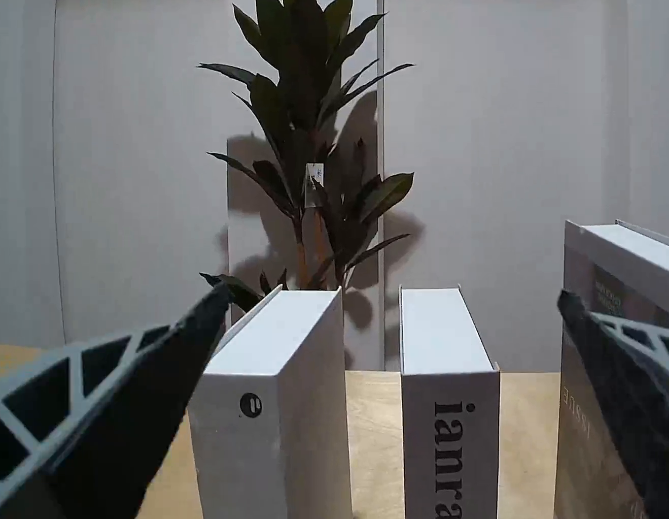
How far from the spot at (71, 201) is the YEARBOOK at pixel (274, 475)?
Answer:
1.99m.
Depth of the spot at (356, 220) minus depth of the YEARBOOK at pixel (274, 475)?
Answer:
1.27m.
Give the depth of the spot at (71, 201) relative to the camera.
Answer:
1.94m.
Tell me the distance between the spot at (640, 269) and the spot at (356, 220).
Answer:
1.30m.
how far the spot at (665, 68) from the spot at (138, 296)
Answer:
2.03m.
Please report the distance between the lens and the spot at (665, 68).
Answer:
1.31m.
